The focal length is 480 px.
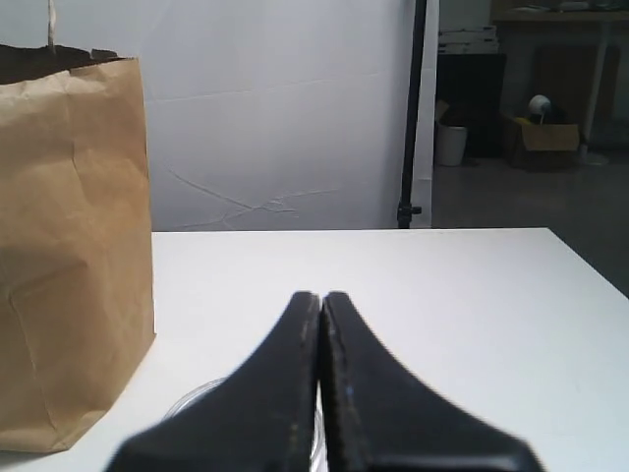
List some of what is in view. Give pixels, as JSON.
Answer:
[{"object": "brown paper bag", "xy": [69, 247]}]

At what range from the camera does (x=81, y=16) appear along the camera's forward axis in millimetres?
860

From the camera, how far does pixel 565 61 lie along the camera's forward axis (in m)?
3.601

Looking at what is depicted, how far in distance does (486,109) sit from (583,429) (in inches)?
148.58

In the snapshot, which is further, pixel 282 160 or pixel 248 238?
pixel 282 160

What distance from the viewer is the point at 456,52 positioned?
369.8 centimetres

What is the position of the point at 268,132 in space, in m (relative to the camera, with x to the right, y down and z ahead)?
(-0.085, -0.161, 0.927)

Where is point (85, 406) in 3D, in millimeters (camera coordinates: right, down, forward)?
(-169, 142, 365)

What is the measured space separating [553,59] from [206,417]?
13.594 feet

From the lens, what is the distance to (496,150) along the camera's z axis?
3.927 meters

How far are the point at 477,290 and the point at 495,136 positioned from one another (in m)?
3.646

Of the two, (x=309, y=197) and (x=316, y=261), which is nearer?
(x=316, y=261)

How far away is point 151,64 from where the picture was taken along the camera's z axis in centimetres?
88.7

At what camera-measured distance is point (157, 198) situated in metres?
0.972

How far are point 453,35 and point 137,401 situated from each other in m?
3.804

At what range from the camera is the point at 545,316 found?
0.503 meters

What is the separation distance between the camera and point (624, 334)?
1.554 ft

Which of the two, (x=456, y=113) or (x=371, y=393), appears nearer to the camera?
(x=371, y=393)
